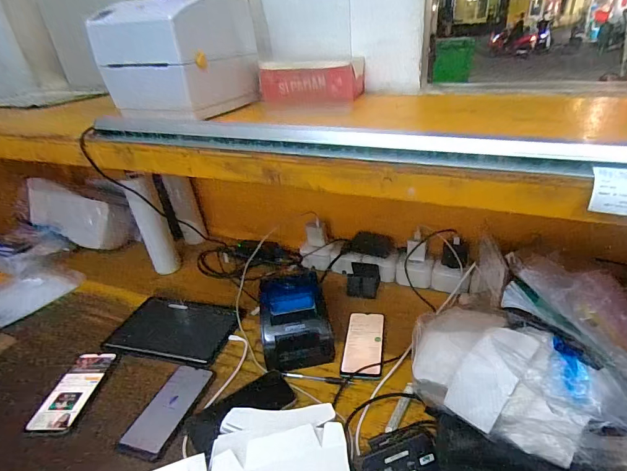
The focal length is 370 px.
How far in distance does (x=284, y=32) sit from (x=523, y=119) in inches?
19.76

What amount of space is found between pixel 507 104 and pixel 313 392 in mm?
537

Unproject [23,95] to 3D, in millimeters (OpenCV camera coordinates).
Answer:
(-778, -371, 1099)

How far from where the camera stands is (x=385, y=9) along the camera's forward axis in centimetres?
69.8

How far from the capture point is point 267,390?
618 millimetres

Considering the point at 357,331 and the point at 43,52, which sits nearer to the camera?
the point at 357,331

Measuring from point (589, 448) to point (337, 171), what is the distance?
418mm

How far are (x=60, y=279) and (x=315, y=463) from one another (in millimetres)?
823

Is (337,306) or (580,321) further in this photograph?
(337,306)

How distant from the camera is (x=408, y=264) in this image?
81.1 centimetres

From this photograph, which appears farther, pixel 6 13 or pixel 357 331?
pixel 6 13

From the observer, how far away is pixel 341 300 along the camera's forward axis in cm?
80.6

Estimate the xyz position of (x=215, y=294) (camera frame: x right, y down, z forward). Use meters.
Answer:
(-0.231, 0.142, 0.890)

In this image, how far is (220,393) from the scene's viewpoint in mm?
634

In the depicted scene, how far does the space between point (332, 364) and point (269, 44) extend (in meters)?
0.646

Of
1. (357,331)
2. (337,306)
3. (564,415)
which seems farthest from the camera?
(337,306)

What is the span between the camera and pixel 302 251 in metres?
0.914

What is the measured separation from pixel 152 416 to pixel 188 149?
418 millimetres

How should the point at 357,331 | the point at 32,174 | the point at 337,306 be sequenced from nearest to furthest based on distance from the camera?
the point at 357,331, the point at 337,306, the point at 32,174

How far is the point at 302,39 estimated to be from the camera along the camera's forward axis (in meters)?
0.778

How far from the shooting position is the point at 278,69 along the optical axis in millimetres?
696

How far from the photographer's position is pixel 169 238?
3.209ft

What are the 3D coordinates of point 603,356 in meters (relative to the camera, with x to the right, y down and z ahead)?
(0.380, 0.159, 0.451)
